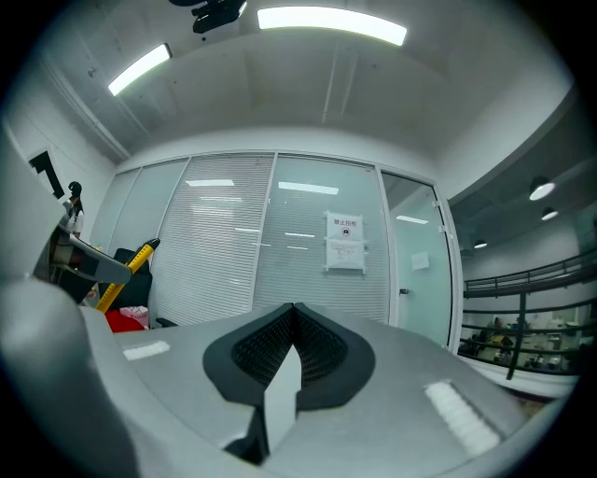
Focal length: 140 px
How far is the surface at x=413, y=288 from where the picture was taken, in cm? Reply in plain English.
Looking through the camera, the surface at x=413, y=288 is about 148 cm away.

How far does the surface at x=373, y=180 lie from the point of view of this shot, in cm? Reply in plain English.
The distance from the camera to the surface at x=373, y=180 is 126 cm.

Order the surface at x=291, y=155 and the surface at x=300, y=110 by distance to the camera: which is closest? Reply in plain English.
Of the surface at x=300, y=110 and the surface at x=291, y=155, the one nearer the lens is the surface at x=291, y=155.

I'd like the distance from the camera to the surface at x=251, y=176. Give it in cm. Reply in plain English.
The range from the camera to the surface at x=251, y=176 is 125 cm.

